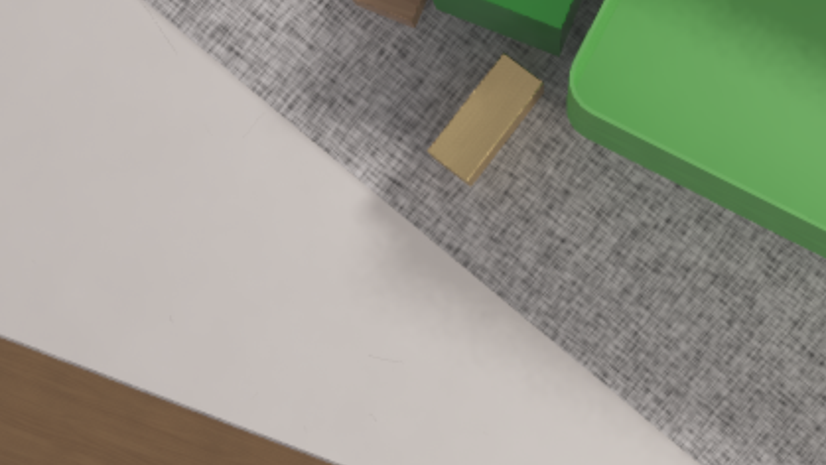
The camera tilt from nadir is 7 degrees.
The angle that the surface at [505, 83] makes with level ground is 0 degrees.
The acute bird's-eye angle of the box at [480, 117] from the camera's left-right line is 52 degrees.
